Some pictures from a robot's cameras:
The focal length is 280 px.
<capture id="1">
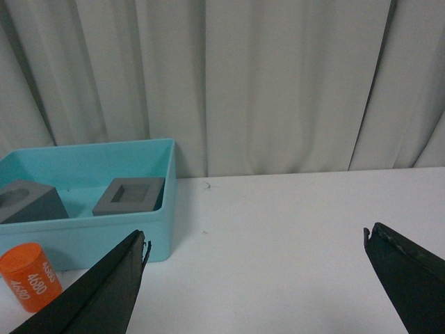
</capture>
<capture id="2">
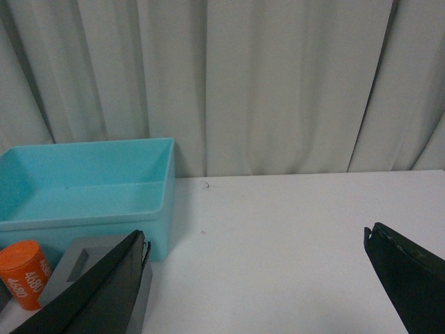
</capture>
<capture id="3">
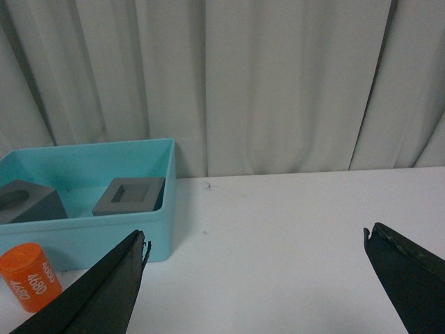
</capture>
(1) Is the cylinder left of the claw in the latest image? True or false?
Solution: true
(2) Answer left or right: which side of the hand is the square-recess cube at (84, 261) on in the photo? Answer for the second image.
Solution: left
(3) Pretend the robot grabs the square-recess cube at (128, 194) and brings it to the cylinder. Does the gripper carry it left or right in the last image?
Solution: left
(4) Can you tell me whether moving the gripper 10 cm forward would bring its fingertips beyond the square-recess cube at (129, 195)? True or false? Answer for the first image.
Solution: false
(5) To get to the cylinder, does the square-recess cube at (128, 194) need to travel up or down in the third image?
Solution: down
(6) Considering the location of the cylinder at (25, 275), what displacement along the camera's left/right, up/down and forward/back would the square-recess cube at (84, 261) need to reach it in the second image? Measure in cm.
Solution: 6.4 to the left, 1.4 down, 0.8 back
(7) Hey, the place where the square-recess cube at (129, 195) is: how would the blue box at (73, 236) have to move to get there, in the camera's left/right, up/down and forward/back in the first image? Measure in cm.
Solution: 4.8 to the right, 4.8 up, 8.0 forward
